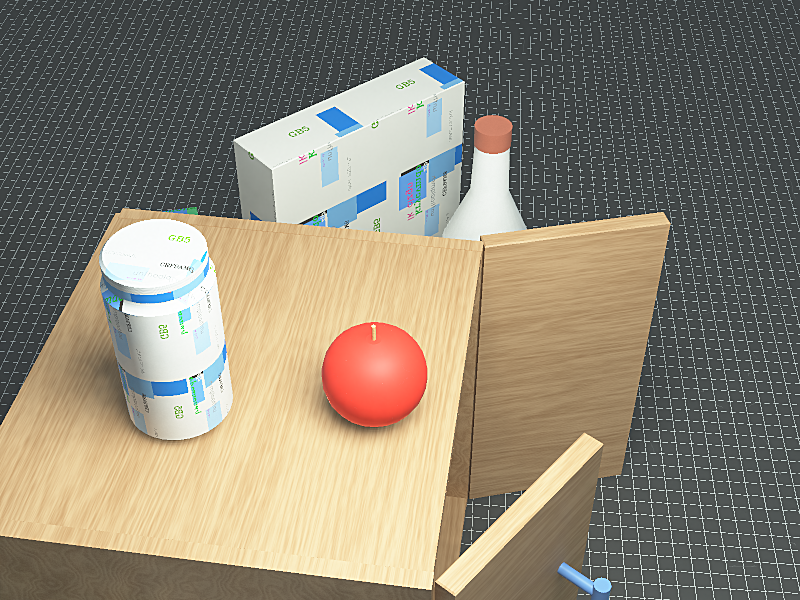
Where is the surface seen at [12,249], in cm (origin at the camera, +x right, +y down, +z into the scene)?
(-42.8, -5.6, 127.9)

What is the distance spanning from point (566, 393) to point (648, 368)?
0.220 m

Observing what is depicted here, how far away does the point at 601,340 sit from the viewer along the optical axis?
3.002 ft

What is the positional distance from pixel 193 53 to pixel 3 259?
0.467 m

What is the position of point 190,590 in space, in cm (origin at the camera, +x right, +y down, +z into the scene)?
(-11.7, 16.2, 64.6)

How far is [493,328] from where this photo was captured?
2.893 feet

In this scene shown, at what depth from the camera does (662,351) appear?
3.800ft

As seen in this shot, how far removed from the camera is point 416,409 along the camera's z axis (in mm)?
708

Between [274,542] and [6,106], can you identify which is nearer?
[274,542]

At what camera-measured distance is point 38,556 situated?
646 mm

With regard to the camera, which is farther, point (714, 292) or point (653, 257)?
point (714, 292)

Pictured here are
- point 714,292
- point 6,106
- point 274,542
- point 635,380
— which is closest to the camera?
point 274,542

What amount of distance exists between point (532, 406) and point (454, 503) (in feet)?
0.393

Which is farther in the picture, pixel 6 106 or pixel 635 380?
pixel 6 106

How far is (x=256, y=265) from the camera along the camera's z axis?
2.657ft

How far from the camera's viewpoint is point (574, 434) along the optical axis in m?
0.986

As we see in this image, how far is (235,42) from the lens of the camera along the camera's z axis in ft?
5.307

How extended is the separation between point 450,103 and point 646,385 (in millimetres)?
341

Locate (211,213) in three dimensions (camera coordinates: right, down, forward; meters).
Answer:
(-0.216, -0.099, 1.327)

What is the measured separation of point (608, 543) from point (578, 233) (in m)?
0.299

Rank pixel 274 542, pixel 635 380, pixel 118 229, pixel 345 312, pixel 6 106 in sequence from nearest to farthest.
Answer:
pixel 274 542 → pixel 345 312 → pixel 118 229 → pixel 635 380 → pixel 6 106

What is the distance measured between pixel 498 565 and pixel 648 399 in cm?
50.6

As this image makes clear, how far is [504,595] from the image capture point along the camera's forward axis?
2.207 feet
